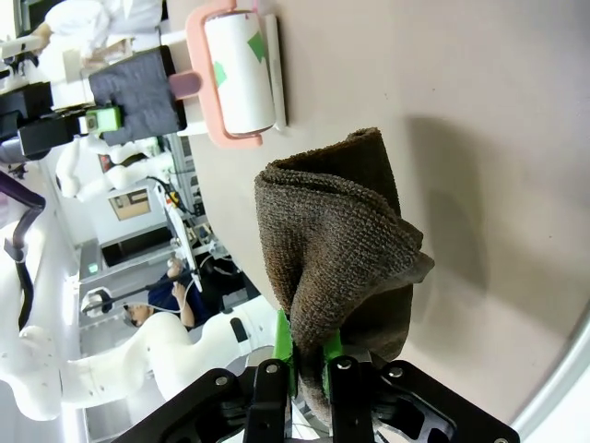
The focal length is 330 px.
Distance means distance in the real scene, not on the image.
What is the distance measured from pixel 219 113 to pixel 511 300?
266 mm

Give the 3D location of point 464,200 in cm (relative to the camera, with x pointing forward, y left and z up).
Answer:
(16.7, -9.2, 1.5)

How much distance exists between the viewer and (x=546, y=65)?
0.099 meters

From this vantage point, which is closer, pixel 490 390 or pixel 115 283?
pixel 490 390

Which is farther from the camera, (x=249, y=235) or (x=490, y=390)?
(x=249, y=235)

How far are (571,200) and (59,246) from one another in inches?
210.29

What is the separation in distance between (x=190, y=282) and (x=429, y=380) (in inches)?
101.04

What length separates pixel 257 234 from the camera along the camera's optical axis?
0.508 m

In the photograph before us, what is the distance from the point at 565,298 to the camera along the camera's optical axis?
0.122 m

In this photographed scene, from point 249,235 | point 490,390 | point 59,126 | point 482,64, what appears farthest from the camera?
point 249,235

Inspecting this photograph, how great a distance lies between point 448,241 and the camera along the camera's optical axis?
0.186 meters

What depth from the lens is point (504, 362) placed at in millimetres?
166

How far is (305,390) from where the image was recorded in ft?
0.407

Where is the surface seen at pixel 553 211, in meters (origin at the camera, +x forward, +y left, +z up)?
(0.120, -0.116, 0.007)

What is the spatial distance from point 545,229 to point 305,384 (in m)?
0.128

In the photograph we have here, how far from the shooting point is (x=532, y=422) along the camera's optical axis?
144 mm

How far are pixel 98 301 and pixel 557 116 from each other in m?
2.377

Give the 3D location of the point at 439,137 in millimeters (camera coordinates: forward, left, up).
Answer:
(168, -79, 49)

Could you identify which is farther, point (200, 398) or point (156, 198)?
point (156, 198)

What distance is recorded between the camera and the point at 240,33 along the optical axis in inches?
9.39

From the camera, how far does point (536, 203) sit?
0.127 metres

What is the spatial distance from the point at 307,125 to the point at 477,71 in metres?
0.171

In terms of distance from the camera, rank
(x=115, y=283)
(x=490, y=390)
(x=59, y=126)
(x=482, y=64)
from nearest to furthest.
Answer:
(x=482, y=64) → (x=490, y=390) → (x=59, y=126) → (x=115, y=283)
